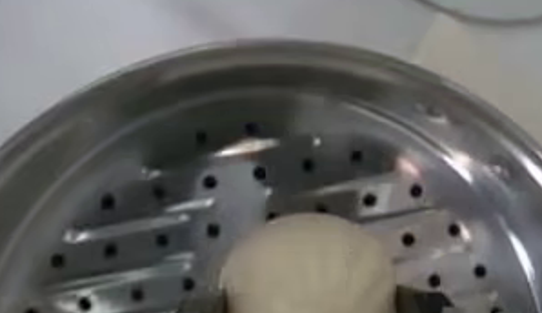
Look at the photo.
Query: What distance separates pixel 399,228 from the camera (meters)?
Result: 0.297 meters.
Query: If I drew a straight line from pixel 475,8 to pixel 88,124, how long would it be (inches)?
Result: 12.9 inches.
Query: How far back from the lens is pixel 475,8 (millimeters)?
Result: 463 millimeters.
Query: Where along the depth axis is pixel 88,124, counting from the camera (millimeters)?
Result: 260 millimeters.
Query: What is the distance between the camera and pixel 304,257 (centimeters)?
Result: 23.0 centimeters.
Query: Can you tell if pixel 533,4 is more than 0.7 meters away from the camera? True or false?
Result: False.
